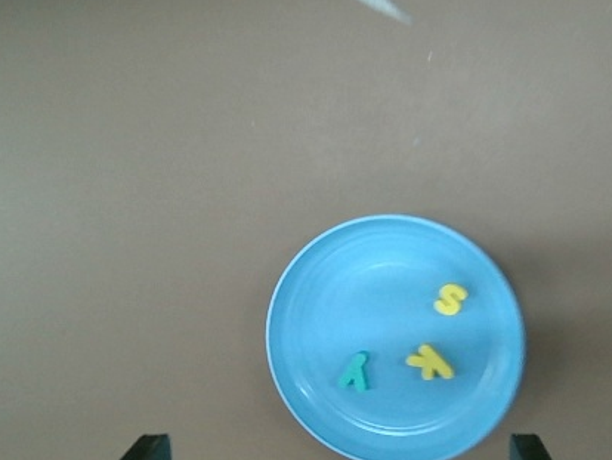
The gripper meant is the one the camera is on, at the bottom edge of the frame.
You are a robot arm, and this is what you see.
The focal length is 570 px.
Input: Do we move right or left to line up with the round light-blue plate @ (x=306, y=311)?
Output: Left.
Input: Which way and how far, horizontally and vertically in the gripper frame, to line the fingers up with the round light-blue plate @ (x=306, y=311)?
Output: Left 4.7 centimetres, down 2.8 centimetres.
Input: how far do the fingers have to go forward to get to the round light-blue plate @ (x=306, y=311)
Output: Roughly 29.0 centimetres.
